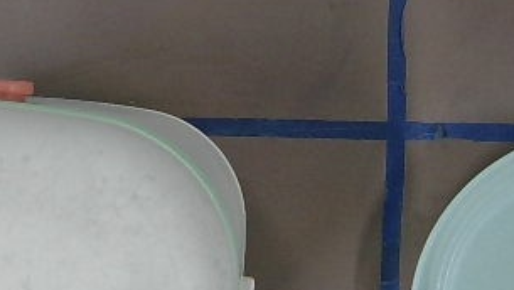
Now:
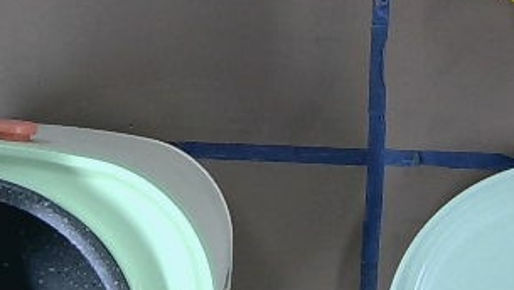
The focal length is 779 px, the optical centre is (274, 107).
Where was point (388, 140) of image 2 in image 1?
[409, 112]
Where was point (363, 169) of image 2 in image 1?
[383, 144]
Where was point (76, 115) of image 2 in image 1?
[73, 90]
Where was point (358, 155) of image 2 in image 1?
[377, 129]
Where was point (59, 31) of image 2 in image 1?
[54, 0]
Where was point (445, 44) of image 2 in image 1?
[469, 8]
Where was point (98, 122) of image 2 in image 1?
[97, 97]
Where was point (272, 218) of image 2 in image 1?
[285, 198]
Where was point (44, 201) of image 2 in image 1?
moved
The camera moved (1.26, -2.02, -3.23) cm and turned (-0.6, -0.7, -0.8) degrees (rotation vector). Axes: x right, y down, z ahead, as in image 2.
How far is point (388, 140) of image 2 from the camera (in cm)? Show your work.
Match in image 1: (409, 112)
Lens distortion: small
Without the rotation = (409, 112) rotated by (0.6, 0.7, 0.8) degrees = (419, 106)
Parallax in y = 106 − 140 = -34 px
Pixels from centre = 106 − 107 = -1 px
Depth = (focal length × move down − pixels from centre × move ahead) ÷ parallax = (779 × (-2.02) − (-1) × (-3.23)) ÷ (-34) = (-1573.58 − 3.23) ÷ (-34) = -1576.81 ÷ (-34) = 46.4 cm
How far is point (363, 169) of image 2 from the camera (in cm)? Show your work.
Match in image 1: (383, 144)
Lens distortion: small
Without the rotation = (383, 144) rotated by (0.6, 0.7, 0.8) degrees = (392, 137)
Parallax in y = 137 − 169 = -32 px
Pixels from centre = 137 − 107 = 30 px
Depth = (focal length × move down − pixels from centre × move ahead) ÷ parallax = (779 × (-2.02) − 30 × (-3.23)) ÷ (-32) = (-1573.58 − (-96.9)) ÷ (-32) = -1476.68 ÷ (-32) = 46.1 cm
